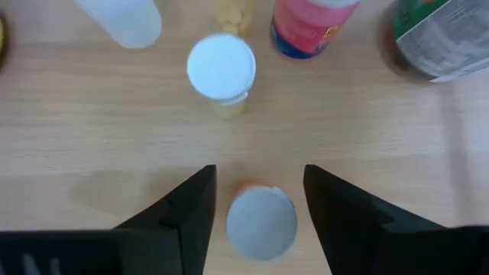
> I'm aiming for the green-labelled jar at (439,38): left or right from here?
Right.
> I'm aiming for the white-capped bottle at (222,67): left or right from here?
Left.
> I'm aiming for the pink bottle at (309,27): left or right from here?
Right.
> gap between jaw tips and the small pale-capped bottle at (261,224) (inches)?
Roughly 1.0 inches.
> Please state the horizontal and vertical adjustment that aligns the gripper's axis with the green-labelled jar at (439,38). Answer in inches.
Right 3.4 inches, up 2.3 inches.
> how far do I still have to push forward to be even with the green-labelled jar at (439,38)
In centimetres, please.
Roughly 3.4 centimetres.
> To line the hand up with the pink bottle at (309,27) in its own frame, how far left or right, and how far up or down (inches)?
Right 0.8 inches, up 2.5 inches.
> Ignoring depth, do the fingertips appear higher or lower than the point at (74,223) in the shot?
Higher.
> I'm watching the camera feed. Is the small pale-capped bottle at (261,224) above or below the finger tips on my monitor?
Below.
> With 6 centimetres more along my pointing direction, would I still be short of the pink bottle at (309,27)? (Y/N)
N.
